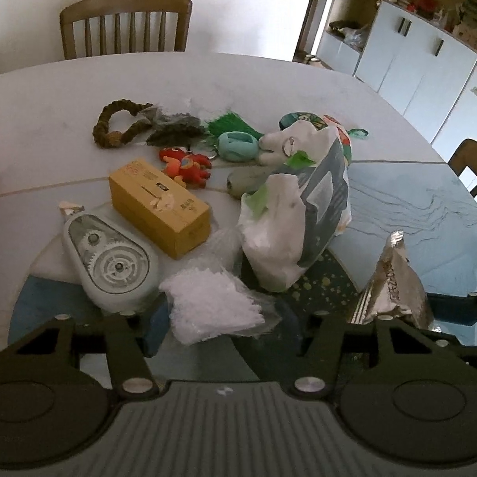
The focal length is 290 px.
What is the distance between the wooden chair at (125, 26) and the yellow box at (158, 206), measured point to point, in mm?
As the crow flies, the wooden chair at (125, 26) to the yellow box at (158, 206) is 975 mm.
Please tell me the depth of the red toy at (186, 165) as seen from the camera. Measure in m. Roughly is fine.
The camera is separated from the red toy at (186, 165) by 0.23 m.
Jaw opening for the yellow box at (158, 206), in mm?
A grasp on the yellow box at (158, 206) requires a jaw opening of about 41 mm.
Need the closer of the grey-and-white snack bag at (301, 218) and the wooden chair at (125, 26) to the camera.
Checking the grey-and-white snack bag at (301, 218) against the wooden chair at (125, 26), the one with less depth is the grey-and-white snack bag.
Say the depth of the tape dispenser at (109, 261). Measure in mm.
In this image, the depth of the tape dispenser at (109, 261) is roughly 171 mm.
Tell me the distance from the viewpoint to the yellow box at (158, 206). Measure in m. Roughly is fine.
Measured from the camera, the yellow box at (158, 206) is 0.18 m away.
